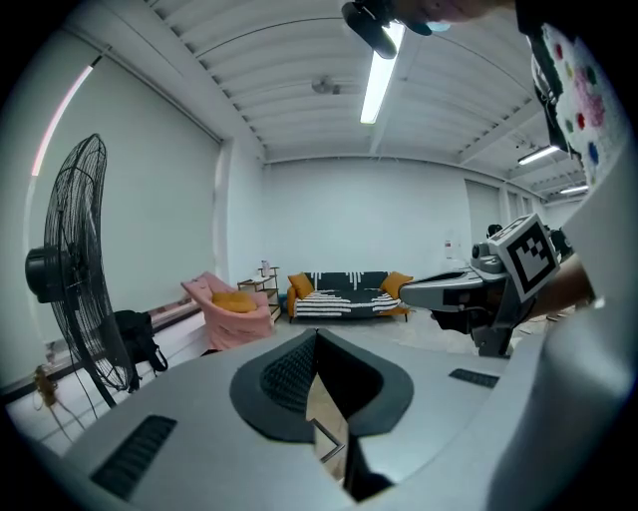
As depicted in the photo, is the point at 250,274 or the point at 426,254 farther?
the point at 426,254

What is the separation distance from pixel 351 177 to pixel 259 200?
66.61 inches

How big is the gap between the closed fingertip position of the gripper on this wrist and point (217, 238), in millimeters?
1945

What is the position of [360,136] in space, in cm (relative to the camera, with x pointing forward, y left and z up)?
(212.2, -74.5, 202.5)

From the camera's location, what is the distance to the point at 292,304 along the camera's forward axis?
2.002 metres

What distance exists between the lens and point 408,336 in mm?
1547

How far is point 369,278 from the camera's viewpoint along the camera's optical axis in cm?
246.3

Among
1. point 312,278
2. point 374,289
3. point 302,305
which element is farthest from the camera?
point 312,278

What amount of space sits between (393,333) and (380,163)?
9.368 feet

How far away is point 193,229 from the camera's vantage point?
4.347 feet

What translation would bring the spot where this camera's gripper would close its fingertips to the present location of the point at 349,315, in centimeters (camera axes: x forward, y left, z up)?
(180.1, -43.1, -76.6)

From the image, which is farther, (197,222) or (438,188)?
(438,188)

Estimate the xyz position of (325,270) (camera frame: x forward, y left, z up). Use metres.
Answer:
(2.609, -0.154, -0.282)

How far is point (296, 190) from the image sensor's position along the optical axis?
2.611 meters

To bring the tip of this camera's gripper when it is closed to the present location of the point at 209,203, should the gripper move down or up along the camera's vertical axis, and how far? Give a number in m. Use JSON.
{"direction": "up", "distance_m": 0.682}

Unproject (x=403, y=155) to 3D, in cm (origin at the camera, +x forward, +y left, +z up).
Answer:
(229.5, -162.6, 187.6)

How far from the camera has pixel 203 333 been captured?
3.778 feet

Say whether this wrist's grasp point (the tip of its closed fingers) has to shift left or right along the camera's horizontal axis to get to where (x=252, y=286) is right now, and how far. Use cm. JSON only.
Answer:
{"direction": "left", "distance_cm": 81.4}

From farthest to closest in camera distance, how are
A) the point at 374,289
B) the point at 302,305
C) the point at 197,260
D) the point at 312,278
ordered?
the point at 312,278 > the point at 374,289 > the point at 302,305 > the point at 197,260

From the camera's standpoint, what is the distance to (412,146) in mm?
2189

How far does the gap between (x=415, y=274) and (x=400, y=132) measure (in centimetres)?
248.9

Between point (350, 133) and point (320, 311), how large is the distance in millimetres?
2837

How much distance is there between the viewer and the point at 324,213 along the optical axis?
257.6 centimetres

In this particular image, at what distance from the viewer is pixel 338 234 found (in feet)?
8.418

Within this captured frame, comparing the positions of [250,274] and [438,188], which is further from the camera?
[438,188]

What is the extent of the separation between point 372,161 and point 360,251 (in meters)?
1.723

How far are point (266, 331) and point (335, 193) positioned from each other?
92.97 inches
